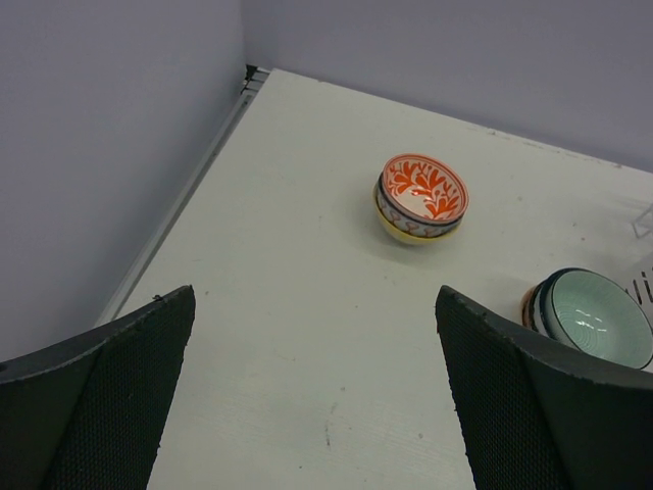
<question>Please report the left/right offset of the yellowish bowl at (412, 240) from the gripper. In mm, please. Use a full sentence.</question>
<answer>Relative to the jaws, the side-to-side position of the yellowish bowl at (412, 240) is 110 mm right.</answer>
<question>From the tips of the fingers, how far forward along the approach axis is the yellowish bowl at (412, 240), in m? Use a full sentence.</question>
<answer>In the pointing direction, the distance still to close between the jaws and the yellowish bowl at (412, 240) is 0.260 m.</answer>
